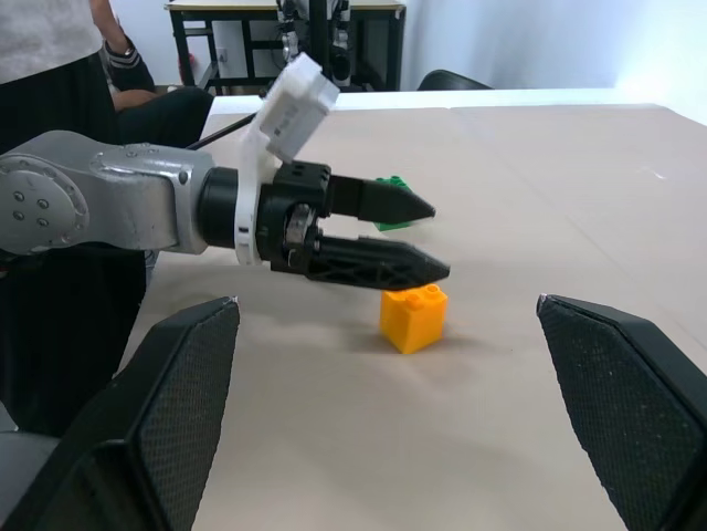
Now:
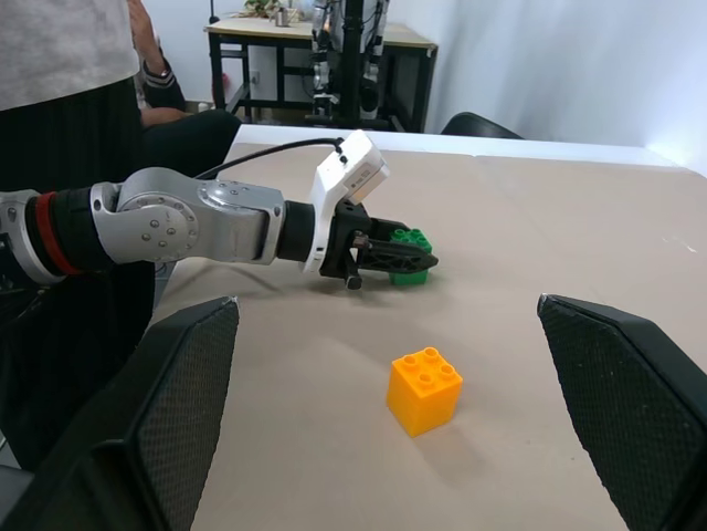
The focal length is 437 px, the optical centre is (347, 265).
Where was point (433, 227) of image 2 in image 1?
[412, 175]
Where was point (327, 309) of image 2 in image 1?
hidden
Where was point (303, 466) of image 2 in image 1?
[306, 387]
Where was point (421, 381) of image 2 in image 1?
[409, 299]
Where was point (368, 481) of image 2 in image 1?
[368, 394]
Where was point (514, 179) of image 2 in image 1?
[488, 126]
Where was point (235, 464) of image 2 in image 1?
[244, 391]
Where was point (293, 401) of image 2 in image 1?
[292, 335]
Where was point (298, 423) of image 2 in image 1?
[299, 353]
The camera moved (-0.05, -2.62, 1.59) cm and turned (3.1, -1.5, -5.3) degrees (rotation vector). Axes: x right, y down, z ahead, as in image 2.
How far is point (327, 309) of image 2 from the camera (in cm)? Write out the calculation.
Match in image 1: hidden, so can't triangulate
Depth ≈ 35.2 cm
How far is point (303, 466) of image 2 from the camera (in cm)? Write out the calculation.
Match in image 1: (306, 387)
Lens distortion: small
Without the rotation = (306, 387) rotated by (-3.1, 1.5, 5.3) degrees = (305, 409)
Parallax in y = 409 - 466 = -57 px
Pixels from centre = 409 - 265 = 144 px
Depth = (focal length × move down - pixels from centre × move ahead) / parallax = (437 × (-2.62) - 144 × 1.59) / (-57) = (-1144.94 - 228.96) / (-57) = -1373.9 / (-57) = 24.1 cm
